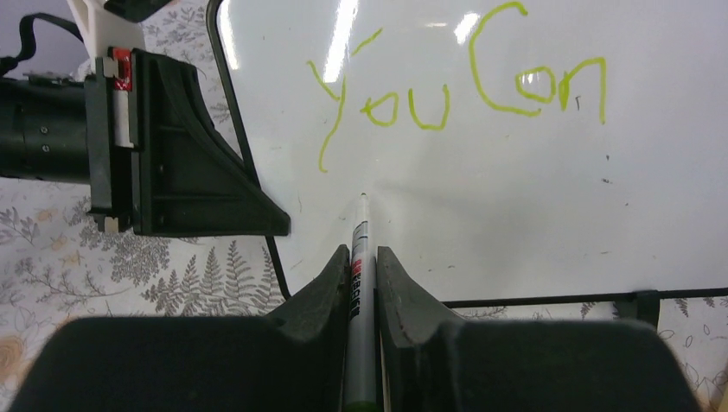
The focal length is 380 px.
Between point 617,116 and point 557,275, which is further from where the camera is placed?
point 557,275

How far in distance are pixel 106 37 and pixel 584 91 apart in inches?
9.65

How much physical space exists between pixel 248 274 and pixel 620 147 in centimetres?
27.7

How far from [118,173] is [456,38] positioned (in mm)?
191

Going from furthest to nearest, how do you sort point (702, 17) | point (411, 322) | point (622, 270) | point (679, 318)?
point (679, 318) → point (622, 270) → point (702, 17) → point (411, 322)

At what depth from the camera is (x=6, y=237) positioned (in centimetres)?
37.4

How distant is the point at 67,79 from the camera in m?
0.21

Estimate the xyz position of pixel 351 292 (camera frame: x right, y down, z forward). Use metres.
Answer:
(-0.004, 0.027, 0.117)

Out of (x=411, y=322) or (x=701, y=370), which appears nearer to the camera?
(x=411, y=322)

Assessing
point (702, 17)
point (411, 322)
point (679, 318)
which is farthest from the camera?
point (679, 318)

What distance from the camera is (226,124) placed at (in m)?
0.41

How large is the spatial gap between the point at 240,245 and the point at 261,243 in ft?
0.06

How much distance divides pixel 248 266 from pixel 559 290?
0.24m

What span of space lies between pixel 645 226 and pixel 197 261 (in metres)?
0.33

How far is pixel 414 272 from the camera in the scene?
250 mm

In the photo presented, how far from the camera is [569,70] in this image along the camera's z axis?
188 millimetres

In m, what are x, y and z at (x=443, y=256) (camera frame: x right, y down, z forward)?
(0.051, 0.033, 0.242)

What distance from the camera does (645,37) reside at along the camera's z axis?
0.582ft

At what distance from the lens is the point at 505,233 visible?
0.23m

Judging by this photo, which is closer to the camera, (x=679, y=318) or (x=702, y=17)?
(x=702, y=17)

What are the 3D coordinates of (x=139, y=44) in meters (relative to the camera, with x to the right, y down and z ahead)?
(-0.126, -0.091, 0.211)

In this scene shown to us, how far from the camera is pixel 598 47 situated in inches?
7.16

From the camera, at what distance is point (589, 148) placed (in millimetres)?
202
